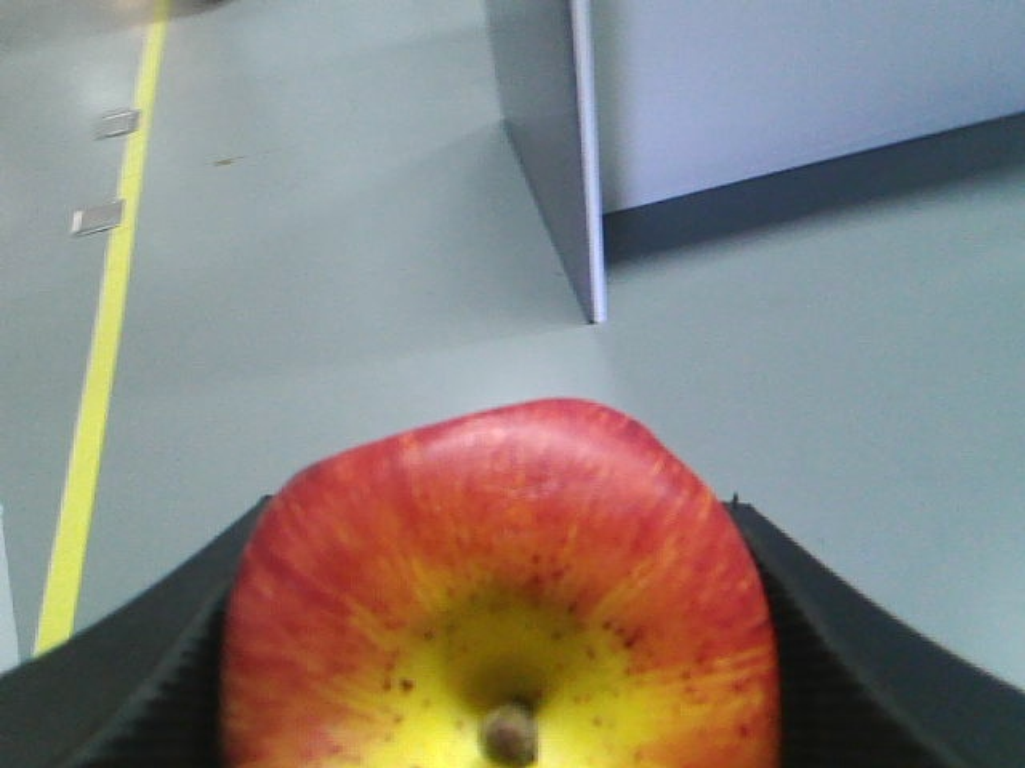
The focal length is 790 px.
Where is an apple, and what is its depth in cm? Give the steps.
Pixel: (510, 588)
Edges: (236, 584), (759, 584)
Size in pixels = 759 - 236 = 523 px
Actual size ≈ 6.2 cm
Distance = focal length * actual size / size in pixels = 790 * 6.2 / 523 = 9.4 cm
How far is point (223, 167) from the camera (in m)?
2.093
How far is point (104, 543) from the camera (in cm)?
135.8
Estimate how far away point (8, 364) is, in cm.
168.7
